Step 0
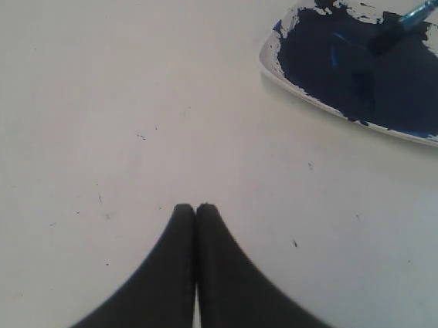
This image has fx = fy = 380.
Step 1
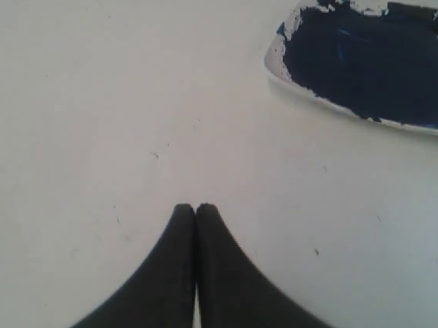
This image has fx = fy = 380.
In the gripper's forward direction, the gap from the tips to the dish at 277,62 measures 30 cm.
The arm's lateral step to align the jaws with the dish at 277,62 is 9 cm to the right.
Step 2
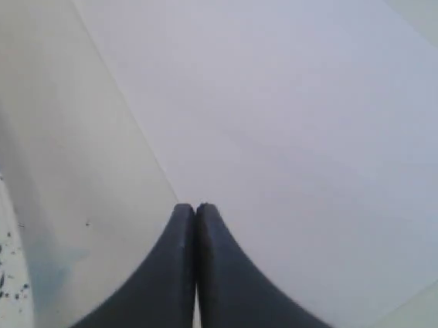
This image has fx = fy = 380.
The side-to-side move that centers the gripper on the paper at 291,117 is 6 cm to the right.
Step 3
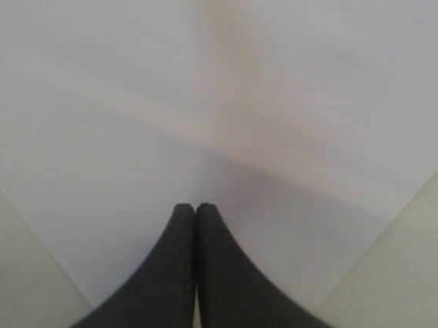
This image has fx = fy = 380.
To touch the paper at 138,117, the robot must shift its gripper 2 cm to the left, 3 cm up and 4 cm forward.
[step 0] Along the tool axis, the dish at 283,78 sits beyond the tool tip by 27 cm.
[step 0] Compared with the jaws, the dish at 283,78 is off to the right.
